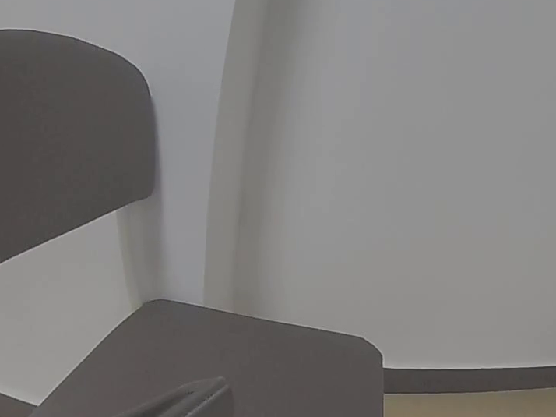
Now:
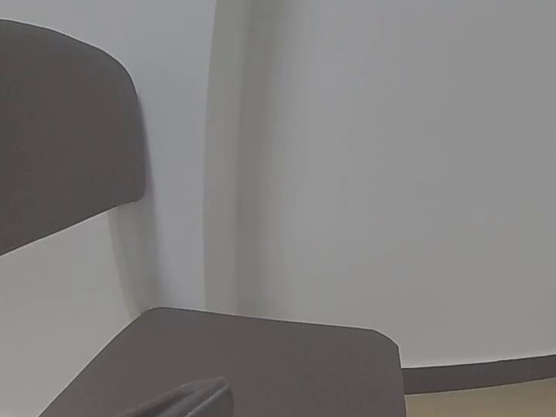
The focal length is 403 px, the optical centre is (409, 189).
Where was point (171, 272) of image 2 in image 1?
[174, 265]
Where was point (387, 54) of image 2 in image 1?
[395, 67]
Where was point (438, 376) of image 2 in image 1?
[419, 378]
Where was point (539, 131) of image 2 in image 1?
[537, 152]
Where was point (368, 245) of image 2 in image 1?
[362, 248]
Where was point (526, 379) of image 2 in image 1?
[504, 388]
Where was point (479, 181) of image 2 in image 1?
[474, 195]
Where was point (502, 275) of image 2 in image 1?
[489, 287]
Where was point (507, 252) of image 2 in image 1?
[496, 265]
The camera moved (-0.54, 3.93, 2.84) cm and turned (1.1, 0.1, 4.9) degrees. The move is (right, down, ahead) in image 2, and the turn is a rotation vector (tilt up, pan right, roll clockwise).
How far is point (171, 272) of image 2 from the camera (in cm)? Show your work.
Match in image 1: (174, 265)
Lens distortion: too large to triangulate
Estimated depth ≈ 54.5 cm
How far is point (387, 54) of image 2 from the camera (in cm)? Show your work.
Match in image 1: (395, 67)
Lens distortion: small
Without the rotation = (395, 67) rotated by (-1.1, -0.1, -4.9) degrees = (384, 77)
Shift in y = 77 - 54 = 23 px
Pixels from centre = 77 - 189 = -112 px
Depth = (focal length × move down - pixels from centre × move ahead) / shift = (403 × 3.93 - (-112) × 2.84) / 23 = (1583.79 - (-318.08)) / 23 = 1901.87 / 23 = 82.7 cm
